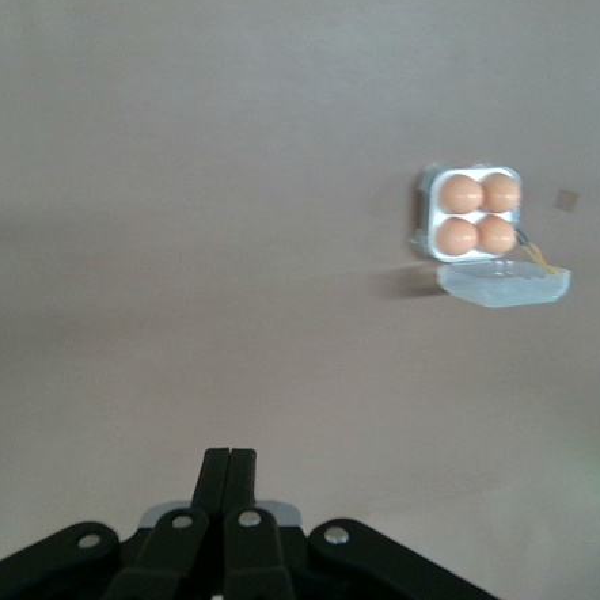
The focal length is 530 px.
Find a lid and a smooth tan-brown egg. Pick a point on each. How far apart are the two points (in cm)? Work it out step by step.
Lid: at (493, 284), depth: about 51.0 cm
Smooth tan-brown egg: at (501, 193), depth: about 55.0 cm
Gap in the image plane: about 9.9 cm
Depth gap = 55.0 - 51.0 = 4.0 cm
Straight-line distance = sqrt(gap in the image plane^2 + depth gap^2) = sqrt(9.9^2 + 4.0^2) = 10.7 cm
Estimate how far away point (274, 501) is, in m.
0.646
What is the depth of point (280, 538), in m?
0.115
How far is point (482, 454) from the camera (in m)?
0.704
